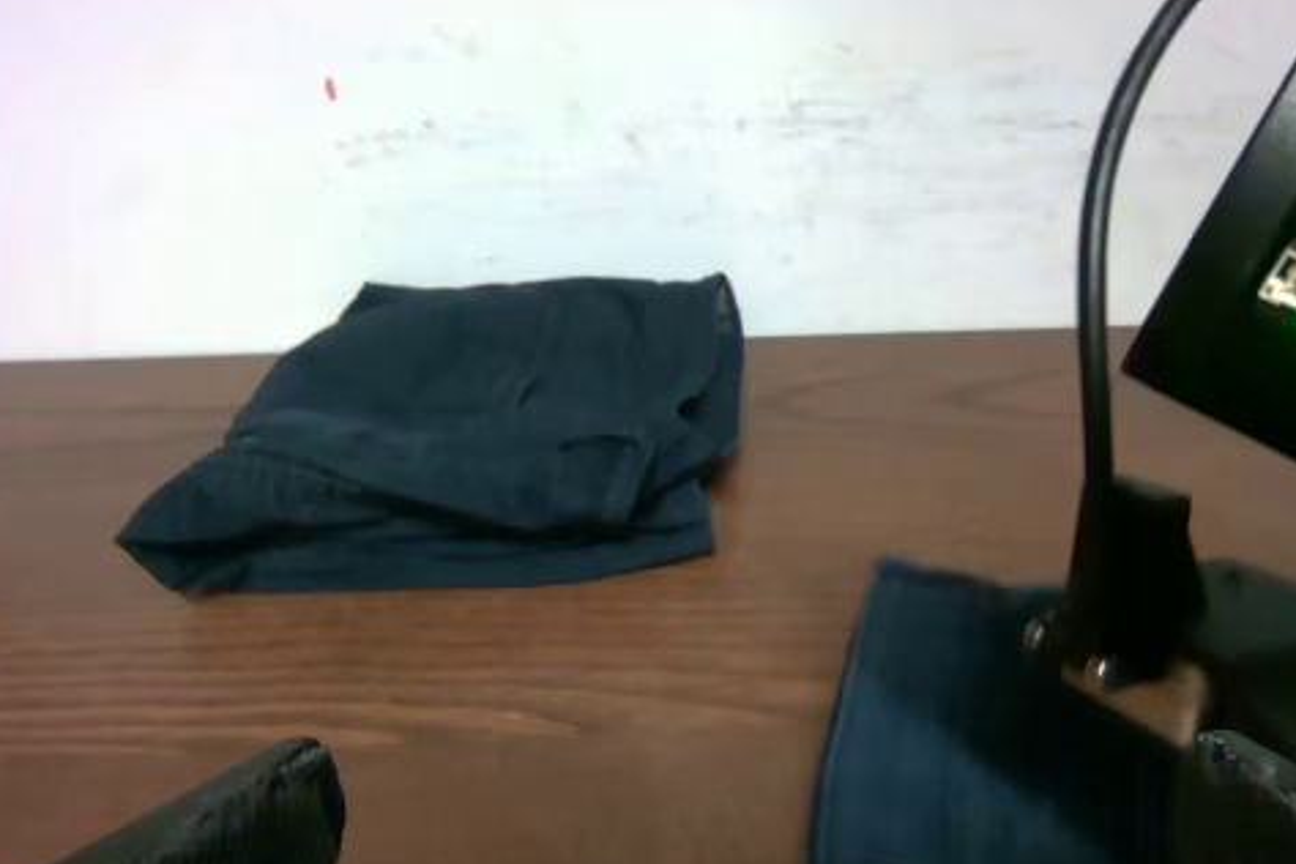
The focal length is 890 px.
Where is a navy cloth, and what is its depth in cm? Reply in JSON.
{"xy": [988, 840], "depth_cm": 27.0}
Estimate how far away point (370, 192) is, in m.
0.546
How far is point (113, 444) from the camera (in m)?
0.486
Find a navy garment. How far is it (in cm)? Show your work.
Pixel: (477, 444)
Endpoints: (225, 441), (739, 427)
Size in pixels = √((739 - 225)² + (441 - 427)²) = 514 px
True size ≈ 23.7 cm
Depth = focal length · true size / size in pixels = 890 · 23.7 / 514 = 41.0 cm
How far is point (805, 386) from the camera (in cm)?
54.8
